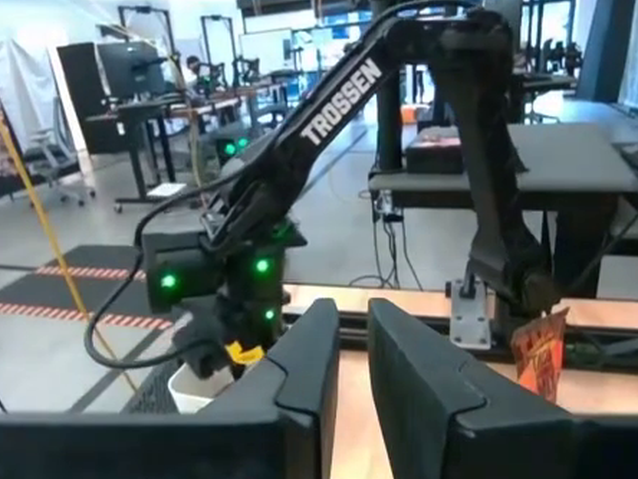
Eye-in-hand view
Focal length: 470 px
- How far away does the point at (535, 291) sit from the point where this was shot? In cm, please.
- 54.9 cm.
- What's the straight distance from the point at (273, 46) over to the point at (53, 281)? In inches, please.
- Roughly 142.7 in in a straight line.
